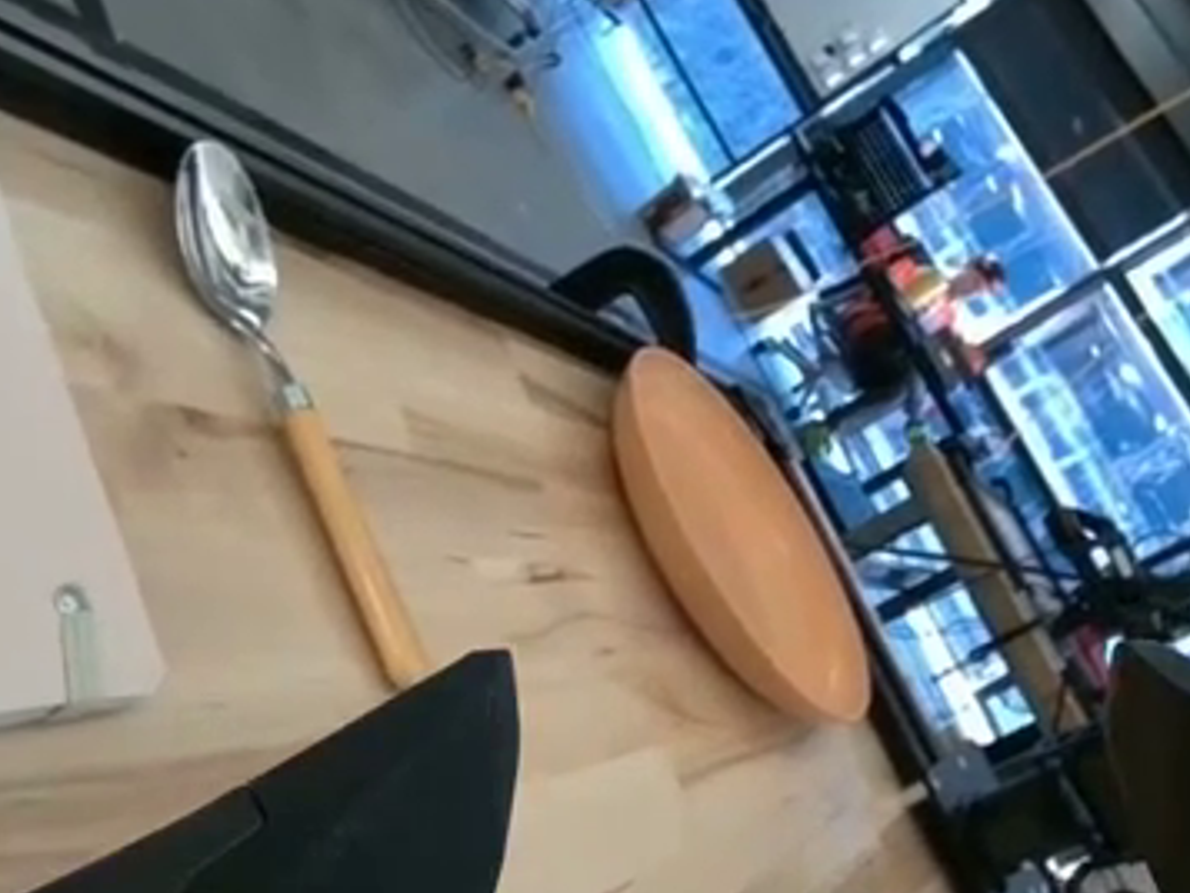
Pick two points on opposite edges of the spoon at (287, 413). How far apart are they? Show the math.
Real size ≈ 17.7 cm
Opposite edges: (190, 148), (381, 667)
Apparent size = √((381 - 190)² + (667 - 148)²) = 553 px
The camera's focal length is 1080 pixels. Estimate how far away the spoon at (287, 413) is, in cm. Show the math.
Depth = focal length × real size / apparent size = 1080 × 17.7 / 553 = 34.6 cm
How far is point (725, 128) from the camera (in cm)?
466.0
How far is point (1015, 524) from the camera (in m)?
2.340
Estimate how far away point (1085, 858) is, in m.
0.731
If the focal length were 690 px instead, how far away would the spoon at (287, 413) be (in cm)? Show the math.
Depth = focal length × real size / apparent size = 690 × 17.7 / 553 = 22.1 cm
